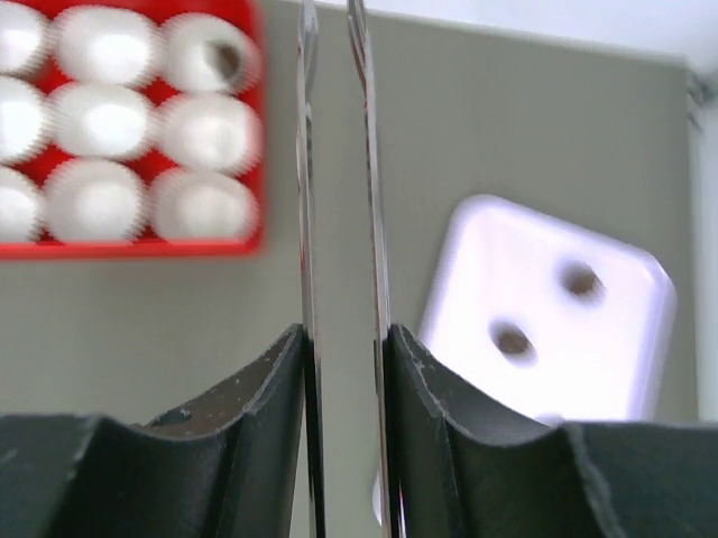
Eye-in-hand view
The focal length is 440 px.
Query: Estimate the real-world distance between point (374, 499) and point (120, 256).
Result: roughly 29.5 centimeters
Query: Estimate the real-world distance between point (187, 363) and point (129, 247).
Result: roughly 10.7 centimeters
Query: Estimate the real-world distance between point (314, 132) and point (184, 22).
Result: roughly 14.0 centimeters
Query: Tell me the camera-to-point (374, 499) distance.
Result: roughly 37.1 centimeters
